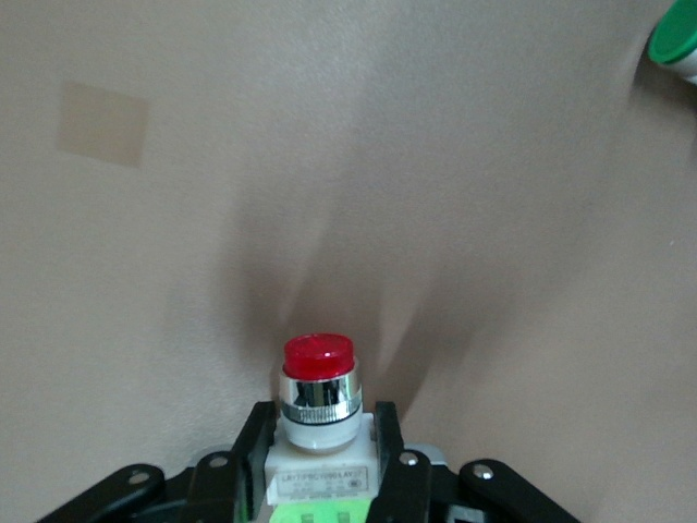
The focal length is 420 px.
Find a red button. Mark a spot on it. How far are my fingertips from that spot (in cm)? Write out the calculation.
Where the fingertips would meet: pixel (325, 425), depth ≈ 16.4 cm
Red button: pixel (319, 376), depth ≈ 13.1 cm
Ahead = object depth − fingertip depth = 13.1 − 16.4 = -3.3 cm
Right of the fingertips ≈ 0.0 cm
Down from the fingertips ≈ -2.8 cm
Straight-line distance = √(ahead² + right² + down²) = √((-3.3)² + 0.0² + (-2.8)²) = 4.3 cm
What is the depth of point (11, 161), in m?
0.146
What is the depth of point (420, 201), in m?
0.153
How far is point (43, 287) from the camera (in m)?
0.154
